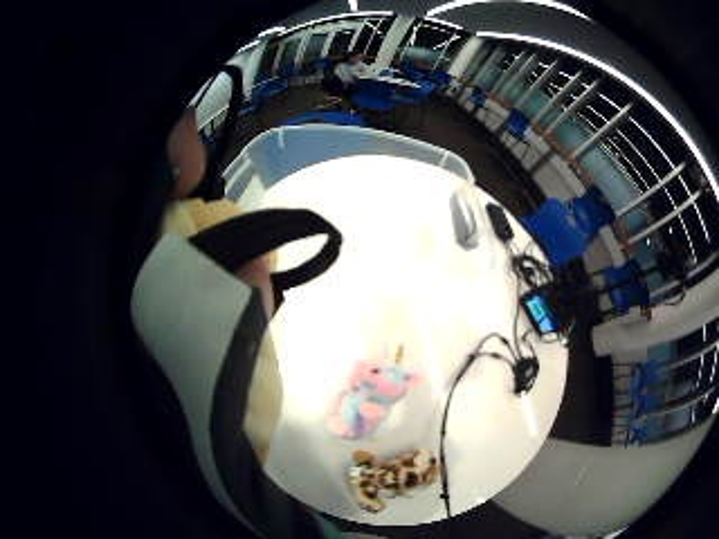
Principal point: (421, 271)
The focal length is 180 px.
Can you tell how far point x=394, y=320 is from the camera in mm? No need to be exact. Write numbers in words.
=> Three hundred twenty-six millimetres.
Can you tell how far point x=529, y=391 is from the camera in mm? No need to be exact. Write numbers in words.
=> Three hundred forty-two millimetres.
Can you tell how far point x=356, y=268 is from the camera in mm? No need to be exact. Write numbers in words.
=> Three hundred thirty-five millimetres.
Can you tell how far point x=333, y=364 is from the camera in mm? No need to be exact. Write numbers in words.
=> Two hundred fifty-two millimetres.
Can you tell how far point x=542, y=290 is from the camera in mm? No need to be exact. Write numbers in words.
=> Four hundred seven millimetres.
